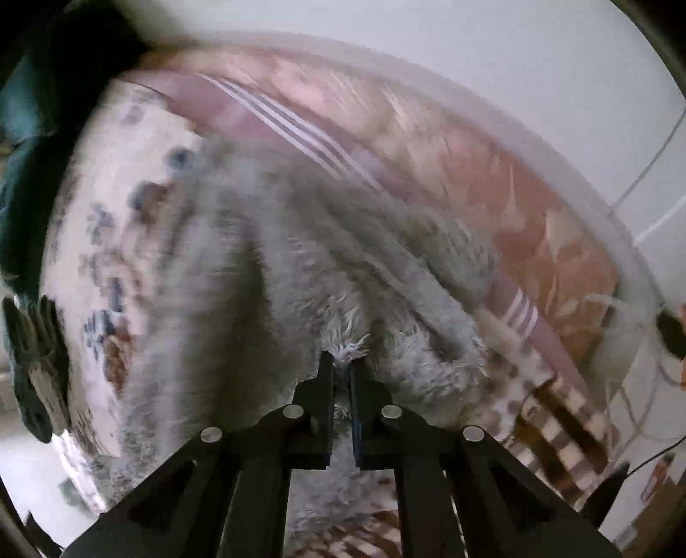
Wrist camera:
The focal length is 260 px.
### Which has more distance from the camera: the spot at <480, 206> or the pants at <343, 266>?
spot at <480, 206>

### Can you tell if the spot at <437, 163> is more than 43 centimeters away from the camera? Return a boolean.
false

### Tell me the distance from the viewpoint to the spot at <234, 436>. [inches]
2.6

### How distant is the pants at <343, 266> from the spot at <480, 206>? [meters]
0.123

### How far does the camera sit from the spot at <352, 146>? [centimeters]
19.1

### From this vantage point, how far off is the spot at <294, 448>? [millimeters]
67

